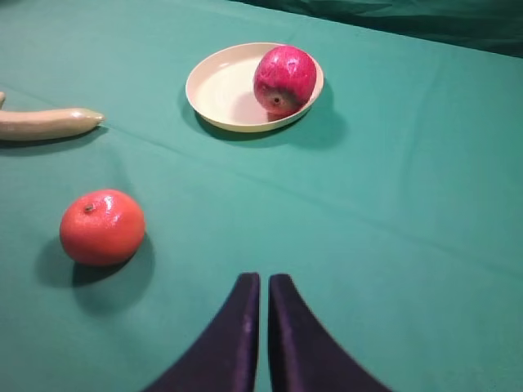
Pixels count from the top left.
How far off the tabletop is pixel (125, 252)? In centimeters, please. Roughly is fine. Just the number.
2
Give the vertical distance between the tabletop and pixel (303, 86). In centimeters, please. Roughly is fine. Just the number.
5
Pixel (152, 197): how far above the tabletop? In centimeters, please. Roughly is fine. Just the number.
0
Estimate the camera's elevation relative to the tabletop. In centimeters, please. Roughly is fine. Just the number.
34
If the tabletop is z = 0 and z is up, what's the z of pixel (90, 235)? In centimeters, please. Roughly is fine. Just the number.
5
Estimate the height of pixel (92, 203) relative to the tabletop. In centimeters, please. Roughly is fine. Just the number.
6
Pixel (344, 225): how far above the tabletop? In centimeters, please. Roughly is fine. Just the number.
0
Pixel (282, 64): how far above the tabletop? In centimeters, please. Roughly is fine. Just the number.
8
